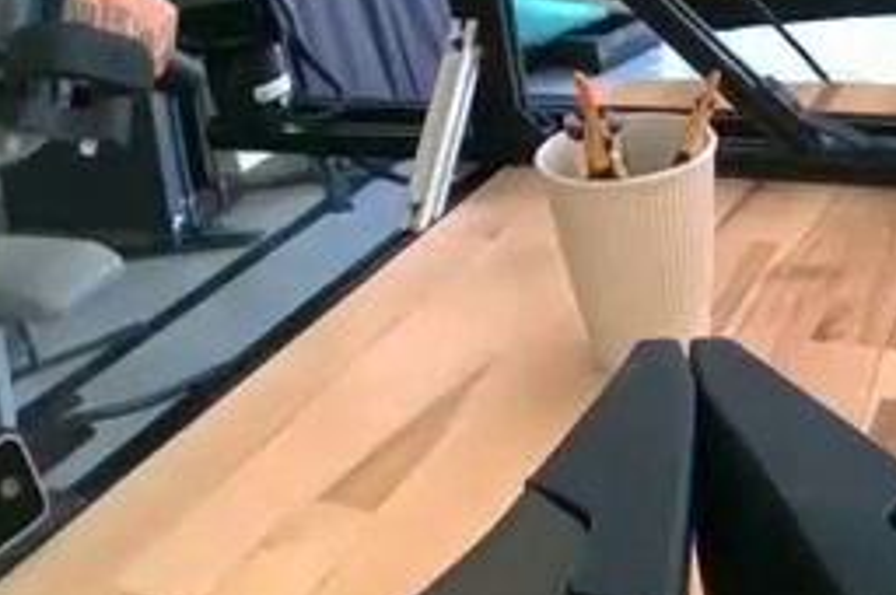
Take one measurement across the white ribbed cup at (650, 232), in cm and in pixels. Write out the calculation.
True size ≈ 6.8 cm
Edge pixels: (566, 257), (710, 215)
Size in pixels = √((710 − 566)² + (257 − 215)²) = 150 px
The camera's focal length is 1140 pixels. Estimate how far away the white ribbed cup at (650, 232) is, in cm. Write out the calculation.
Distance = focal length × true size / size in pixels = 1140 × 6.8 / 150 = 51.7 cm
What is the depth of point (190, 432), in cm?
55.0
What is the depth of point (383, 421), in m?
0.535
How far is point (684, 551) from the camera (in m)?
0.068
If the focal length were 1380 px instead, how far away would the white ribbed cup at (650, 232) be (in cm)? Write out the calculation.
Distance = focal length × true size / size in pixels = 1380 × 6.8 / 150 = 62.6 cm
